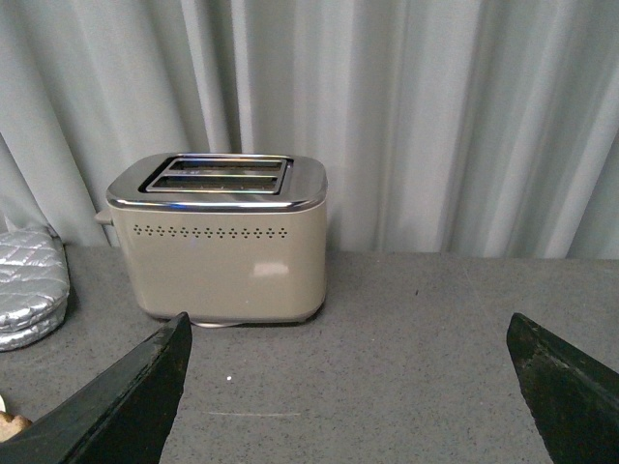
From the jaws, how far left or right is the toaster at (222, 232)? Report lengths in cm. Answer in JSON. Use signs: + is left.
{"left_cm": 10.3}

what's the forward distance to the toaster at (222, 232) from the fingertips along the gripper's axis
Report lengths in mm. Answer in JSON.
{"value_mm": 287}

